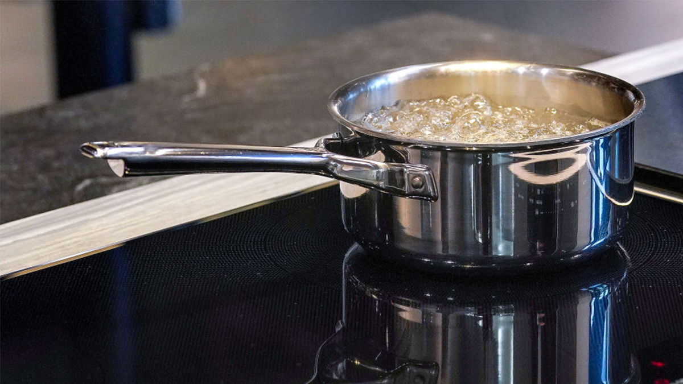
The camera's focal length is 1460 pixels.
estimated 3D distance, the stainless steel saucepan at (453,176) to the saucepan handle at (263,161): 10.1 cm
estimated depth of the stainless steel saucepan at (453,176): 77.2 cm
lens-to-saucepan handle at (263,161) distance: 76.0 cm
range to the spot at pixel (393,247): 80.4 cm
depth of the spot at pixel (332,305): 79.6 cm
